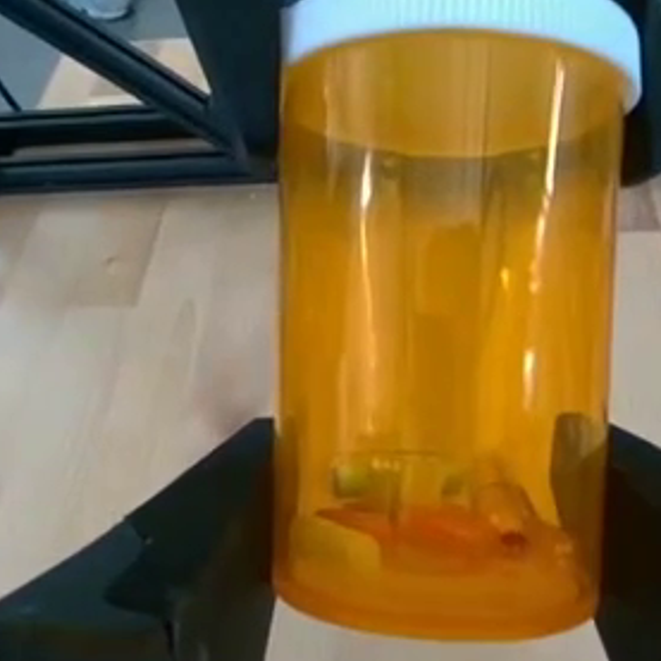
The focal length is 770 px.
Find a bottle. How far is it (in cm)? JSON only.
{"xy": [464, 63], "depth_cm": 7.7}
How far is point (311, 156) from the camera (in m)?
0.085
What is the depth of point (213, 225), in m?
0.525
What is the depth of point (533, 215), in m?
0.080
